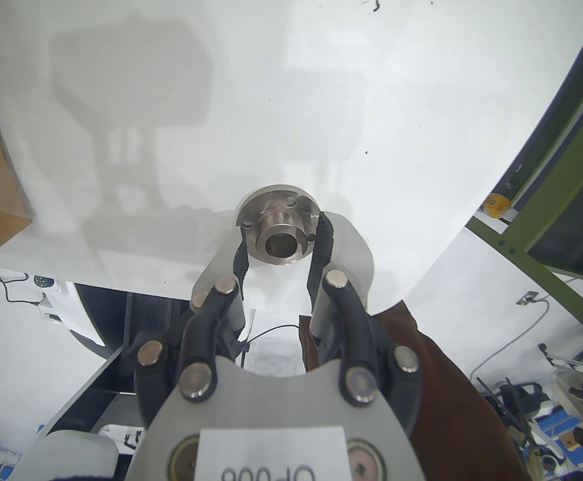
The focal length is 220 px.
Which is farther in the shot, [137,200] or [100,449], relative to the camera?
[100,449]

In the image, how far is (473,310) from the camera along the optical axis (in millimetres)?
1287

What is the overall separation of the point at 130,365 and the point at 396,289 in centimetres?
77.5

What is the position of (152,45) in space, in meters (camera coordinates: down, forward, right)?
(-0.085, 0.092, -0.057)

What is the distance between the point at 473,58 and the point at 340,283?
0.130 m

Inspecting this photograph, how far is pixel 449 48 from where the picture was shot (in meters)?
0.093

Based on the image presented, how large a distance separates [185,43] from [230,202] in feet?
0.261

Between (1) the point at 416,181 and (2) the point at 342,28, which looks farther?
(1) the point at 416,181

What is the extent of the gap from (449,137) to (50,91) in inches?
8.31

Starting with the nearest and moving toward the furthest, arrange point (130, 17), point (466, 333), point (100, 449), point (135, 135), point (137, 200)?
point (130, 17) → point (135, 135) → point (137, 200) → point (100, 449) → point (466, 333)

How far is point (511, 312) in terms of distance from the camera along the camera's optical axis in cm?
134.0

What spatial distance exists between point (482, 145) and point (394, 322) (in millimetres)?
589

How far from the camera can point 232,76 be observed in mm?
100

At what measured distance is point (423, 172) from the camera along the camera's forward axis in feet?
0.416

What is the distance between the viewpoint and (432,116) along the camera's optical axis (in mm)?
110

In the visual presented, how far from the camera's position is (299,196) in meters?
0.127

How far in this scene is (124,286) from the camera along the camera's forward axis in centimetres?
17.2

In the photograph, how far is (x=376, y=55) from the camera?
0.095 metres

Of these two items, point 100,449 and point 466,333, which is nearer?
point 100,449

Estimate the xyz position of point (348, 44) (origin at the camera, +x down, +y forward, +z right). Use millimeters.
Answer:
(-86, 93, 32)

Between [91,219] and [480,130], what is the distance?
243 mm

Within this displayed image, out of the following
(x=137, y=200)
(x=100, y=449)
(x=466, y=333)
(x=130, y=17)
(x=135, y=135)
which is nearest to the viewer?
(x=130, y=17)

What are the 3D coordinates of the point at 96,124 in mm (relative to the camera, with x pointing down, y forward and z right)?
(-58, 109, -95)
